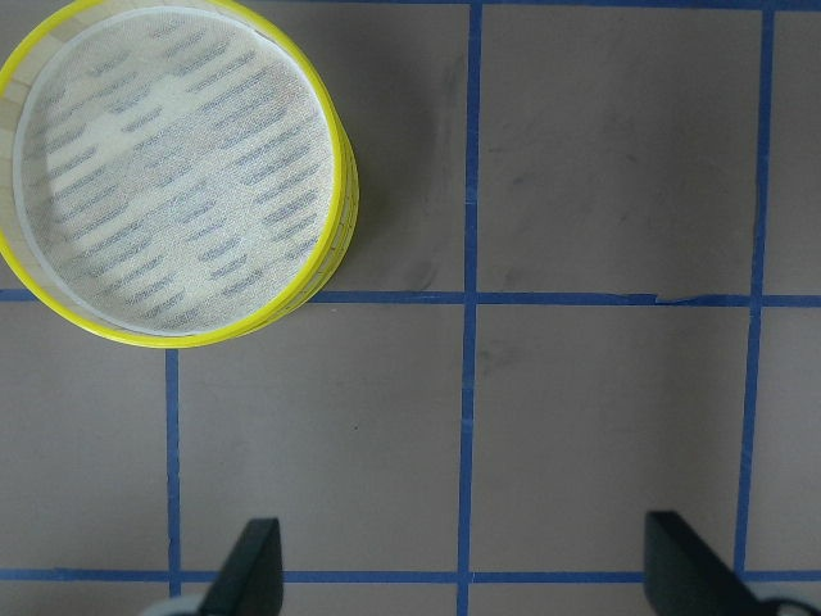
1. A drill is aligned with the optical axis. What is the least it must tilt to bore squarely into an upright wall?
85°.
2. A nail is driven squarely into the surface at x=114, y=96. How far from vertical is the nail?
4°.
